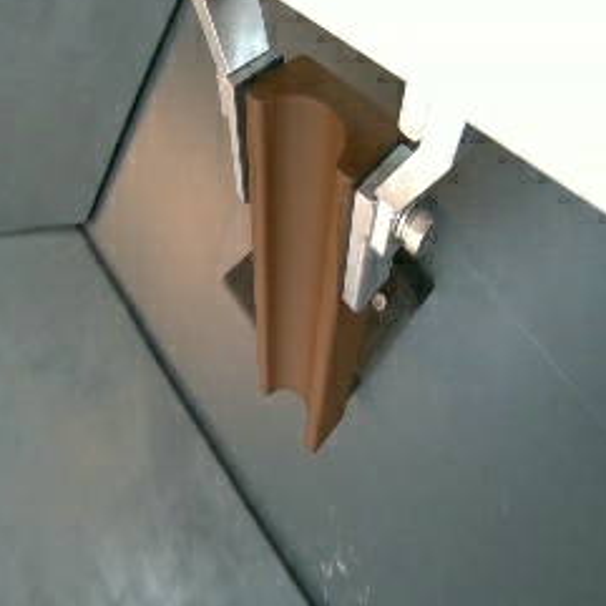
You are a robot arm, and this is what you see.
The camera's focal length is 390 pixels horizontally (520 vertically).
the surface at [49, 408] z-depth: 36 cm.
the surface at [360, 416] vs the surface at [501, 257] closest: The surface at [501, 257].
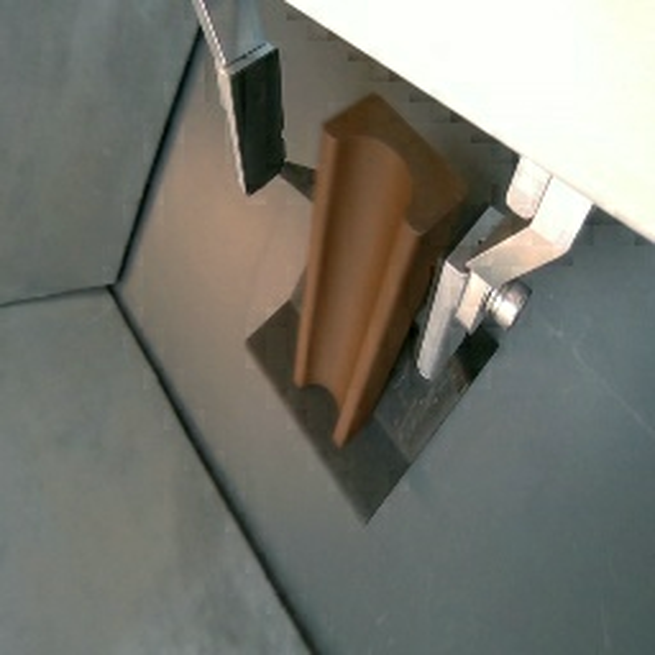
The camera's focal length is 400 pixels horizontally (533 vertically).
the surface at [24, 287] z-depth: 40 cm.
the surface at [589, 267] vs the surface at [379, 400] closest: The surface at [589, 267].
